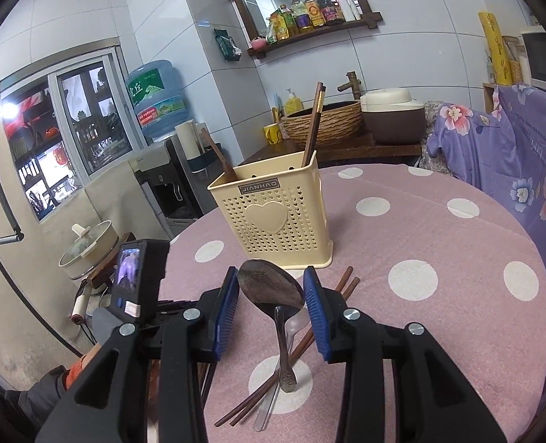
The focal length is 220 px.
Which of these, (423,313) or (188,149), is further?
(188,149)

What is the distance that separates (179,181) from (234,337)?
33.44 inches

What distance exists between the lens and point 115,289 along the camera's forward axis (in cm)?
18.1

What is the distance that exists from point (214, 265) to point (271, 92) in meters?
1.147

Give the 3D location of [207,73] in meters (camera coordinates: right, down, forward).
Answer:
(-0.303, -0.691, 0.833)

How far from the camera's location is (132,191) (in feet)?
3.308

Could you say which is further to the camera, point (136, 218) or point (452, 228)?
point (136, 218)

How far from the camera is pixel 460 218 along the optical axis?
0.276 m

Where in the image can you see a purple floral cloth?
(517, 170)

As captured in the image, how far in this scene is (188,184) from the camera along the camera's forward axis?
96.4 centimetres

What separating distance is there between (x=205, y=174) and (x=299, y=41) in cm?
88.3

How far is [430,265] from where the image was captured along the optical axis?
23.6 cm

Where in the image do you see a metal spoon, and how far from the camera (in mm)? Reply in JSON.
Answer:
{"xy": [270, 286], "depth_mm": 114}

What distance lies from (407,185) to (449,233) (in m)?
0.185

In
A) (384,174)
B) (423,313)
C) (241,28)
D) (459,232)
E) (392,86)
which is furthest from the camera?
(241,28)

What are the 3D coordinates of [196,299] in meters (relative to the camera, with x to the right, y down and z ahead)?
(-0.125, 0.128, 0.331)

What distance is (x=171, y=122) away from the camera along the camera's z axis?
0.898 metres

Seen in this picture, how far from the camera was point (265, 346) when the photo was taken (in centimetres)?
22.8

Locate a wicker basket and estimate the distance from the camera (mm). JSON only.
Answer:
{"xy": [326, 122], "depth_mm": 747}

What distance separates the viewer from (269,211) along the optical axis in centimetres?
27.6
